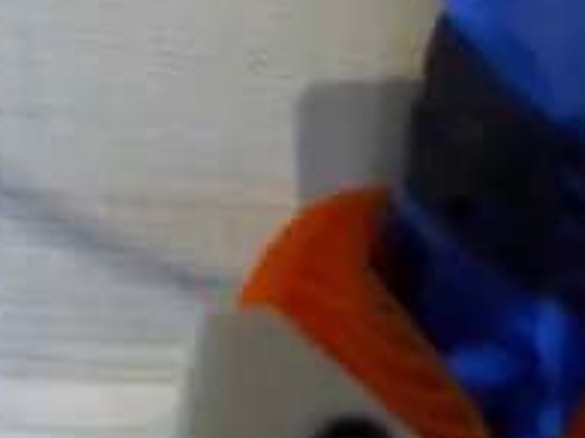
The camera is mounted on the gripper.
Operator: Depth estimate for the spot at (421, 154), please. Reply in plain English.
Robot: Approximately 17.8 cm.
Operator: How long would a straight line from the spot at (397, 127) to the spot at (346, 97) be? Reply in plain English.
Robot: Around 1.1 cm, point to point.
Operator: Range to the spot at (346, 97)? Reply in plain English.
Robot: 19.2 cm from the camera.
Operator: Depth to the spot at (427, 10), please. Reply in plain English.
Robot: About 18.2 cm from the camera.
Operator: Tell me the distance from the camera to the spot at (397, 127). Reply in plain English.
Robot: The spot at (397, 127) sits about 19.4 cm away.
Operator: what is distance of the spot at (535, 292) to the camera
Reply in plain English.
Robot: Roughly 17.3 cm from the viewpoint.
